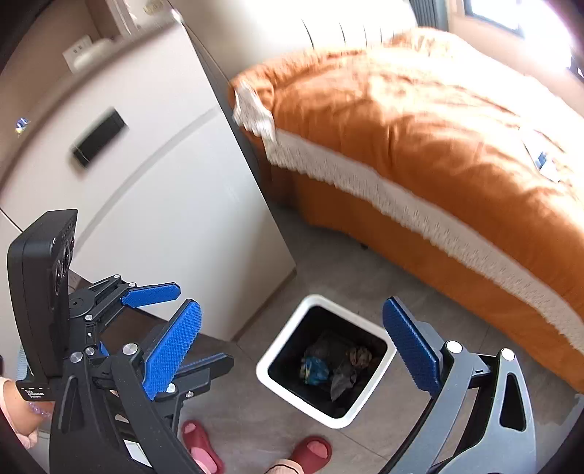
Next, the distance between pixel (229, 57) and pixel (390, 66). Give it in metres. No need to be exact.
About 0.46 meters
Range to pixel (207, 166), in metres? No need to be exact.
About 0.31 meters
Pixel (229, 57) or pixel (390, 66), farther from camera?
Pixel (390, 66)
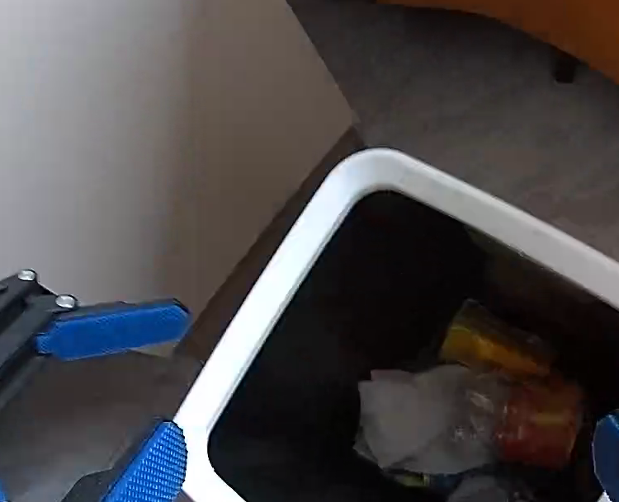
Next, the distance between pixel (24, 442) and pixel (520, 396). Give it in metres. No need to be exact.
About 0.67 meters
Range to pixel (184, 444), in metres? No need to be exact.
About 0.11 meters
Pixel (24, 442) or pixel (82, 278), farther from camera?
Pixel (24, 442)
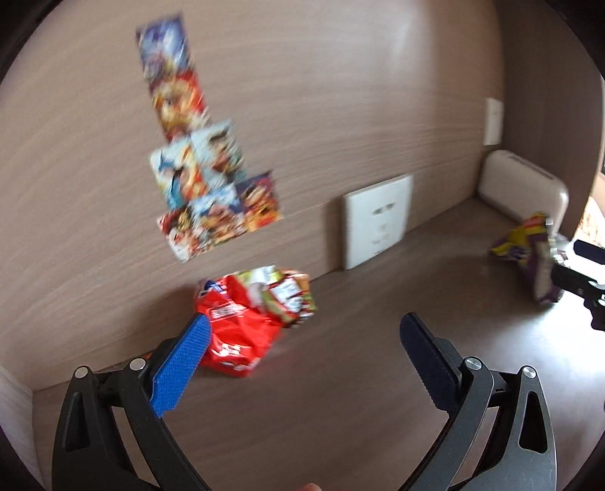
Next, the distance between pixel (312, 228) and pixel (286, 96). Give it in metres. No need to be exact.
About 0.11 meters
Range to pixel (312, 228), in metres? No need to be exact.
About 0.19 meters
Pixel (286, 96) or pixel (447, 177), farther from camera?
Pixel (447, 177)
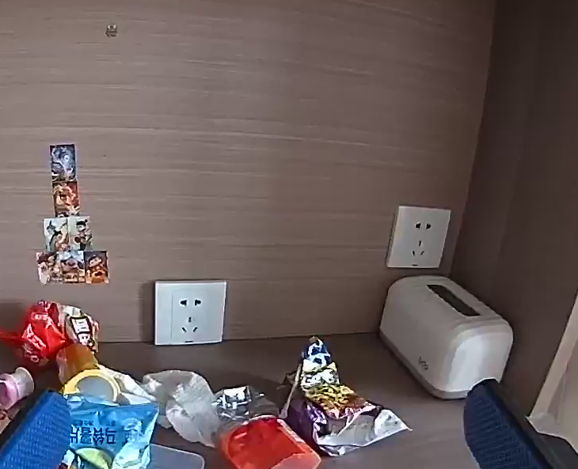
Next, the distance between pixel (528, 390) and pixel (142, 122). Give it in metres. No need to be exact.
About 0.53 meters
Range to pixel (93, 221), in metres? No need to be exact.
About 0.50 meters
Pixel (55, 451) or pixel (509, 124), farther from camera?
Pixel (509, 124)
